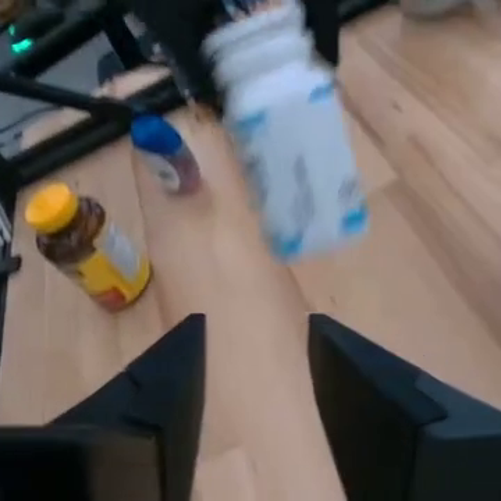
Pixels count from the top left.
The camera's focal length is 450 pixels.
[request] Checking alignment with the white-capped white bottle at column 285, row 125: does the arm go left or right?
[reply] right
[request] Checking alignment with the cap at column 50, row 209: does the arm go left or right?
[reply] left
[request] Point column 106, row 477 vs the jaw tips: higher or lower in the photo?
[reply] lower
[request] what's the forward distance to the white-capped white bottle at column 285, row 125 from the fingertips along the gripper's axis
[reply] 2.4 in
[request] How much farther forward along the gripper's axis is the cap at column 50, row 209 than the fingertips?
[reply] 11.3 in
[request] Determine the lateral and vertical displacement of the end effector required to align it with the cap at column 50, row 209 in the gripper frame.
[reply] left by 6.2 in, down by 1.9 in
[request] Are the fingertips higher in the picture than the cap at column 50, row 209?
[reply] no
